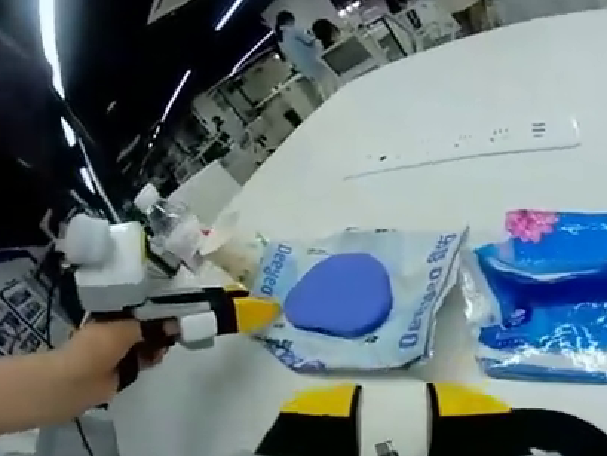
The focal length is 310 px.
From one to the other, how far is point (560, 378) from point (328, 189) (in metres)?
0.368

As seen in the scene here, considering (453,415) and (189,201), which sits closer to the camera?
(453,415)

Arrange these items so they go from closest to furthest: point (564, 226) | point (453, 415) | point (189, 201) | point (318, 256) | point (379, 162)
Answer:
point (453, 415)
point (564, 226)
point (318, 256)
point (379, 162)
point (189, 201)

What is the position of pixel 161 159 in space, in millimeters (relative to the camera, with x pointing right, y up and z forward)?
(-2702, 1246, 5291)

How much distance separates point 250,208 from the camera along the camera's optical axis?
631 millimetres

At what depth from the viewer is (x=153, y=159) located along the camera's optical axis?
207.04 inches

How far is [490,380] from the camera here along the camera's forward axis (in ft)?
0.415

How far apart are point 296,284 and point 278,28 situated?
352.9 centimetres

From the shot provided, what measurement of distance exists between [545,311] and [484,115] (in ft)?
0.896

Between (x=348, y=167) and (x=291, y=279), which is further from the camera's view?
(x=348, y=167)

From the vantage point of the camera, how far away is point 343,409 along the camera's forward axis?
85 millimetres

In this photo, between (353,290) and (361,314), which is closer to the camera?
(361,314)

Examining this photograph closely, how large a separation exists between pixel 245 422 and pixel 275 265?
0.159 meters

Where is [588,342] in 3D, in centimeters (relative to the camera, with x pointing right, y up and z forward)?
(13.2, -5.5, 9.5)

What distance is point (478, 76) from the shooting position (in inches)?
15.77

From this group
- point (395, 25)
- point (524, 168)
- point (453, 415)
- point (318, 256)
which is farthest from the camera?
point (395, 25)

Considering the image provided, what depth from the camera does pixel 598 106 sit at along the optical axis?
0.607 feet

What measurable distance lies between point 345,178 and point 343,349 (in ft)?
0.875

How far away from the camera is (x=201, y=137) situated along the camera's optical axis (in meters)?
5.253

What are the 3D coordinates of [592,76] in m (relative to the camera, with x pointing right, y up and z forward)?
(0.322, 0.195, 0.216)

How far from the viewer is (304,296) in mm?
269

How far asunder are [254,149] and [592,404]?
15.256 feet

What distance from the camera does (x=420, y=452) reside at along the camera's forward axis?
4.90 inches
